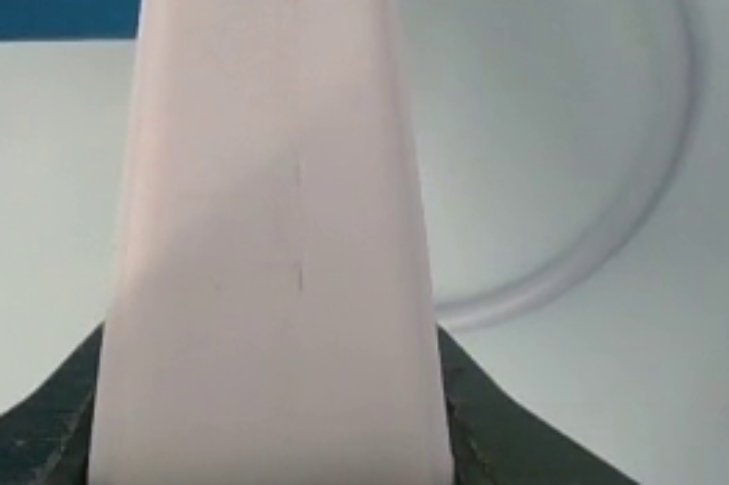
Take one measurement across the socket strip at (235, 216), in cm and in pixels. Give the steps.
True span ≈ 3.0 cm
Endpoints: (123, 216), (422, 216)
Apparent span = 422 − 123 = 299 px
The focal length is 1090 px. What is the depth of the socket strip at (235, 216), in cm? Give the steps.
Depth = focal length × true span / apparent span = 1090 × 3.0 / 299 = 10.9 cm
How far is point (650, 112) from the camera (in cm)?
26.8
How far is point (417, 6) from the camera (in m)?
0.31
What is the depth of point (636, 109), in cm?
27.0
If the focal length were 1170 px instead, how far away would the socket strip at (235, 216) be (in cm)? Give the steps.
Depth = focal length × true span / apparent span = 1170 × 3.0 / 299 = 11.7 cm
